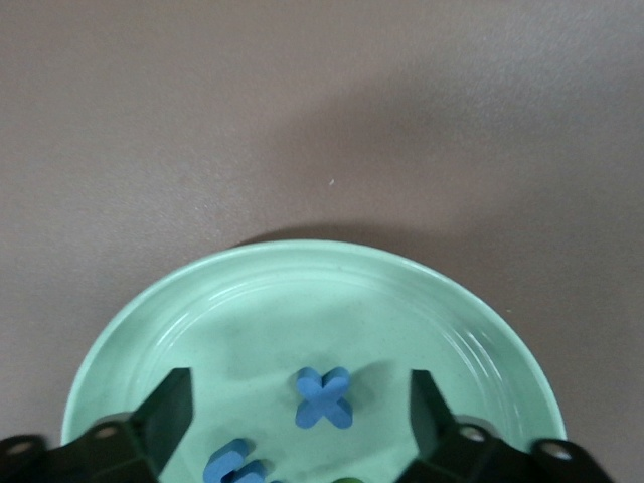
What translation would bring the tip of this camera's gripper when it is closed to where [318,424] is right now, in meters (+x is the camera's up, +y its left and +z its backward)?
(-0.018, -0.007, -0.010)

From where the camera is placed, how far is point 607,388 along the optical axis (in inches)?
6.72

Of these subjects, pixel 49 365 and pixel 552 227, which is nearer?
pixel 552 227

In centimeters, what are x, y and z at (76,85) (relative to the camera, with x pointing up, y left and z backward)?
(6.5, 10.0, -15.6)

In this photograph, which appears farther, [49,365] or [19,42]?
[49,365]

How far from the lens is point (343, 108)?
0.153 meters

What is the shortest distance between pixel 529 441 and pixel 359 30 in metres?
0.176

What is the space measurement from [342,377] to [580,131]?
137mm

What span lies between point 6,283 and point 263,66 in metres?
0.148

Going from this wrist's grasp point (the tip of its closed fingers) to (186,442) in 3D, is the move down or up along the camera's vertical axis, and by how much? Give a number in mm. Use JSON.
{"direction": "down", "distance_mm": 28}

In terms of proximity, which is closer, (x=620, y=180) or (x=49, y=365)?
(x=620, y=180)

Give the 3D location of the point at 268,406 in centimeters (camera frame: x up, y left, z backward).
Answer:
(-7.1, 2.5, -17.3)

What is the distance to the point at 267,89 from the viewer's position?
0.502 ft

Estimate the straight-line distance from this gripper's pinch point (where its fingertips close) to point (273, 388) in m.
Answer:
0.015

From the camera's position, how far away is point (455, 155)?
0.155 meters

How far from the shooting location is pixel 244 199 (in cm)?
16.1

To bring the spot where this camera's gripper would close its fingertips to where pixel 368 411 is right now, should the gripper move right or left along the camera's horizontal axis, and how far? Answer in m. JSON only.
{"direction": "right", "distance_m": 0.030}

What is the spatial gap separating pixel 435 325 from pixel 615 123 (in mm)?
106

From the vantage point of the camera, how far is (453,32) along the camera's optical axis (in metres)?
0.147

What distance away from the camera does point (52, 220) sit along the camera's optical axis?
6.54 inches

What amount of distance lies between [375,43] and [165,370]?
16.1 centimetres

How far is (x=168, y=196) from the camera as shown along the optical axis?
0.162 meters

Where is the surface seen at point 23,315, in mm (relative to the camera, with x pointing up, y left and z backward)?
(-32, 137, -175)

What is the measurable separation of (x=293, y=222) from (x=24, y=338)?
136mm

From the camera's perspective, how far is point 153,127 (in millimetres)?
157
